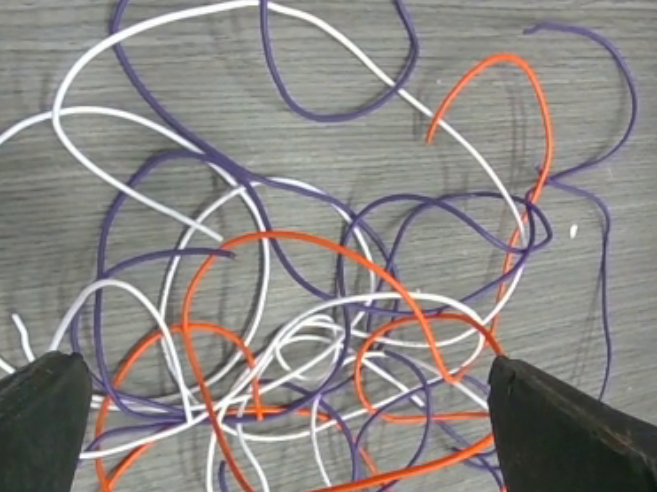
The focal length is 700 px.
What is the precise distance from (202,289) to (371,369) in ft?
0.230

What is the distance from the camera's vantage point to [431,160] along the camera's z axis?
0.259 metres

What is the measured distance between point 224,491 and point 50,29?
0.161m

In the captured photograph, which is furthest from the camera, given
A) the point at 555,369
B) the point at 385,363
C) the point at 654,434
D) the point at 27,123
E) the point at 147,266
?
the point at 555,369

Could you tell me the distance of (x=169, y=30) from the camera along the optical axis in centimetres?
20.6

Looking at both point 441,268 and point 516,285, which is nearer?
point 441,268

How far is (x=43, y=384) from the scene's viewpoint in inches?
4.69

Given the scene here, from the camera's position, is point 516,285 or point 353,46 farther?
point 516,285

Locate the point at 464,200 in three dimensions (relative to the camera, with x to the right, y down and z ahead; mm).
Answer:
(52, -17, 270)

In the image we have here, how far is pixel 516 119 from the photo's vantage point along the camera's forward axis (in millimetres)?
274

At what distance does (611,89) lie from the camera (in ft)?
0.963

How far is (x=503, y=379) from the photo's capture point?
138mm

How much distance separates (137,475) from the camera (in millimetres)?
229

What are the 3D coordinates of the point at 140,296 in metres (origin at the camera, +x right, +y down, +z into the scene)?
(-0.057, 0.015, 0.209)

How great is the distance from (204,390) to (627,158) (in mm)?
207

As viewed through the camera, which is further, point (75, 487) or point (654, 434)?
point (75, 487)

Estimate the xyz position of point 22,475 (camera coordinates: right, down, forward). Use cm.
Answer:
(-5.0, 3.7, 10.8)

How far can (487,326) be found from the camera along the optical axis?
289 mm

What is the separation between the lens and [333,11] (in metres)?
0.230

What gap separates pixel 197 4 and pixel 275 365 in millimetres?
122

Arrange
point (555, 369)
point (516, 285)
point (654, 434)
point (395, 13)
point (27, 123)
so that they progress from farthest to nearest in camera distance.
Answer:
1. point (555, 369)
2. point (516, 285)
3. point (395, 13)
4. point (27, 123)
5. point (654, 434)

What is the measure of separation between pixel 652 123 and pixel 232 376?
0.696ft
